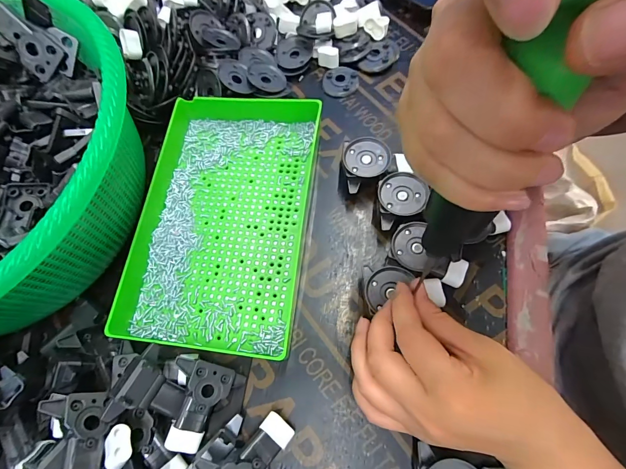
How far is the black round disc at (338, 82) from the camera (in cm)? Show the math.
Opposite edges: (321, 83), (359, 83)
True size ≈ 4.1 cm
Size in the image = 359 - 321 = 38 px
Focal length ≈ 320 px
Distance = focal length · true size / size in the image = 320 · 4.1 / 38 = 34.5 cm
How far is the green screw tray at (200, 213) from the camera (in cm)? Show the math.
Opposite edges: (232, 98), (195, 350)
True size ≈ 23.4 cm
Size in the image = √((232 - 195)² + (350 - 98)²) = 255 px
Distance = focal length · true size / size in the image = 320 · 23.4 / 255 = 29.4 cm
